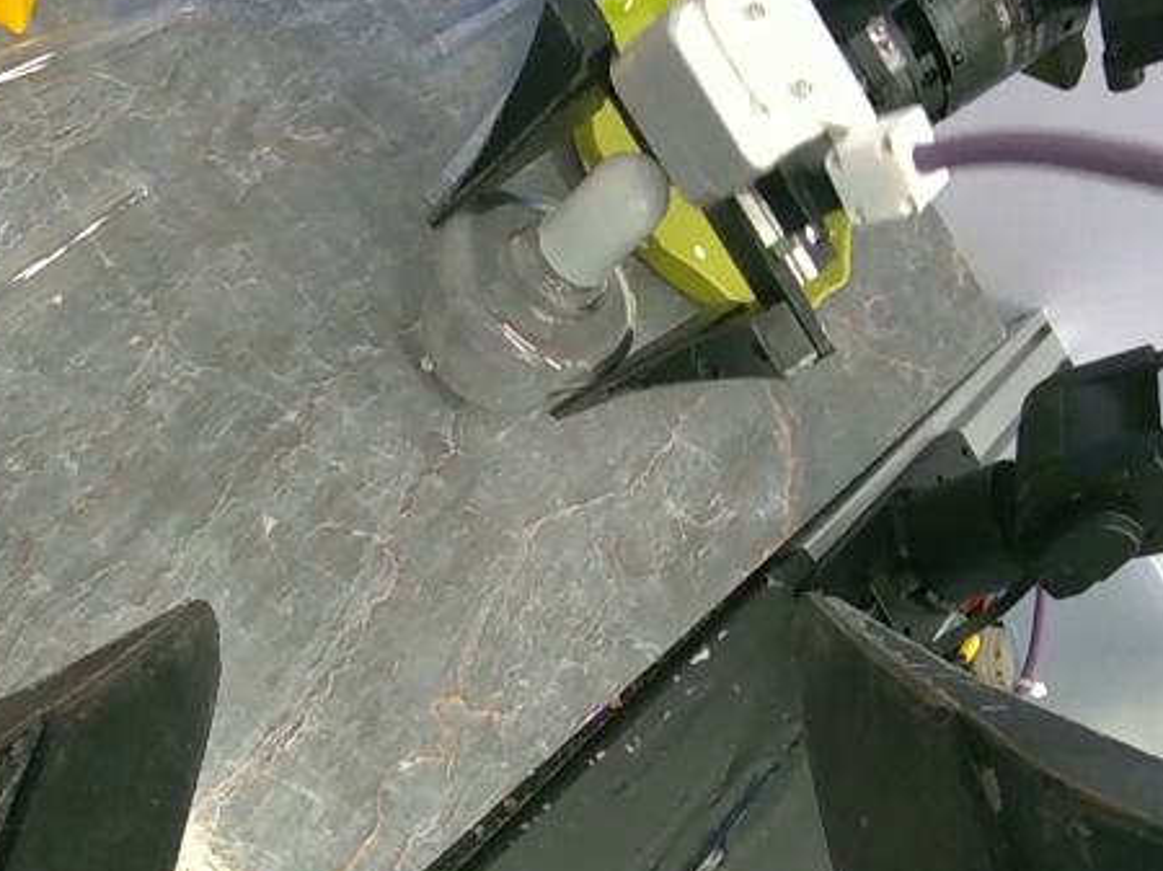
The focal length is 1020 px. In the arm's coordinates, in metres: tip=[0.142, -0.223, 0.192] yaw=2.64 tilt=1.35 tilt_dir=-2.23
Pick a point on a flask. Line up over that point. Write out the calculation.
Flask: at (502, 329)
Spot straight below the gripper: (148, 783)
Offset right in the image ≈ 0.084 m
Offset up in the image ≈ 0.153 m
Image right, in the arm's axes = (cos(yaw), sin(yaw)) = (cos(2.64), sin(2.64)) = (-0.877, 0.481)
Image up, in the arm's axes = (-sin(yaw), cos(yaw)) = (-0.481, -0.877)
Move = offset right · image right + offset up · image up = 0.084 · (-0.877, 0.481) + 0.153 · (-0.481, -0.877) = (-0.147, -0.094) m
Goal = tip + move = (0.142, -0.223) + (-0.147, -0.094) = (-0.005, -0.317) m
Distance to move = √((-0.147)² + (-0.094)²) = 0.174 m
Lined up to begin with (within 0.02 m)? 0.174 ≥ 0.02, so no
